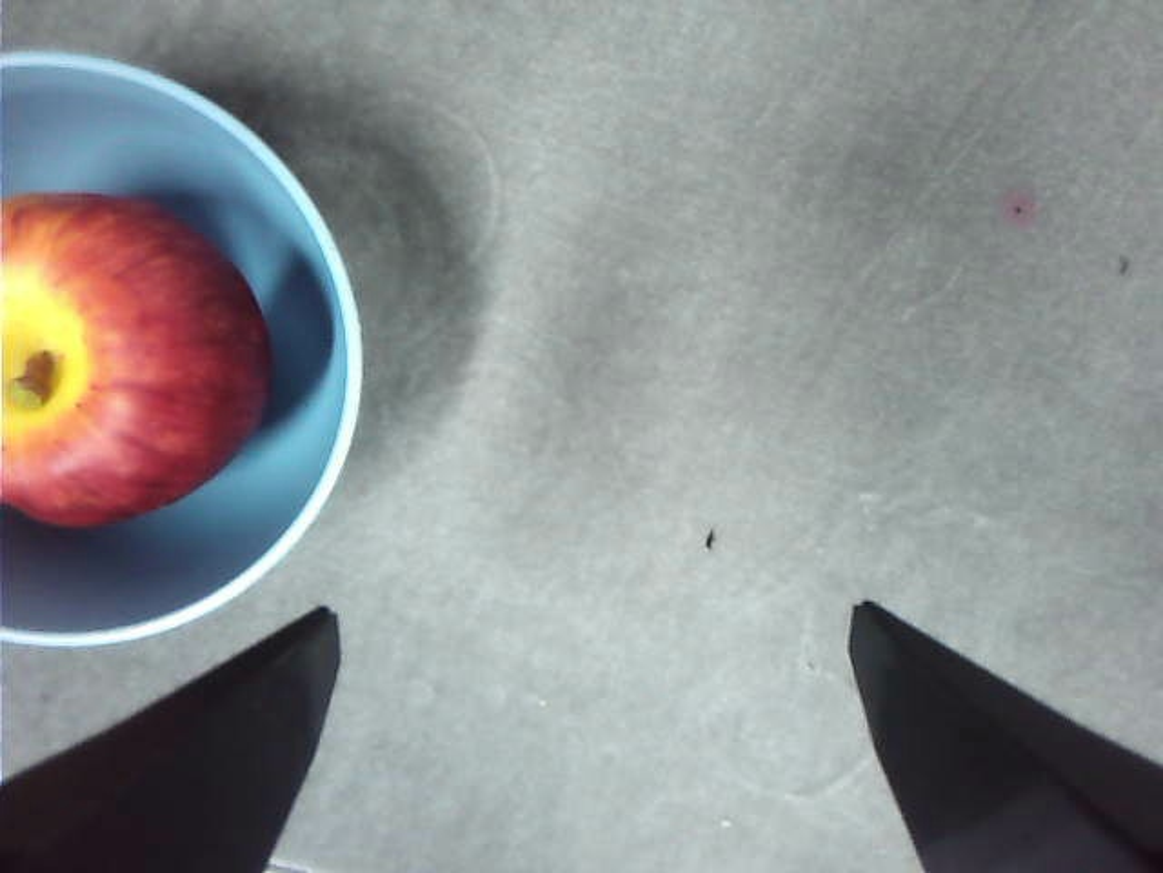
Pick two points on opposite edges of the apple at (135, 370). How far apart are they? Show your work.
True size: about 6.6 cm
Endpoints: (135, 199), (135, 515)
Size in pixels = 515 - 199 = 316 px
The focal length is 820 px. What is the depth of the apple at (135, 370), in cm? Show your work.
Depth = focal length * true size / size in pixels = 820 * 6.6 / 316 = 17.1 cm
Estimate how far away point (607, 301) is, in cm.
23.4
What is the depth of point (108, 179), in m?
0.206
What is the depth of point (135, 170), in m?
0.205
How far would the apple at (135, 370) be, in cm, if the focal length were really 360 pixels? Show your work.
Depth = focal length * true size / size in pixels = 360 * 6.6 / 316 = 7.5 cm
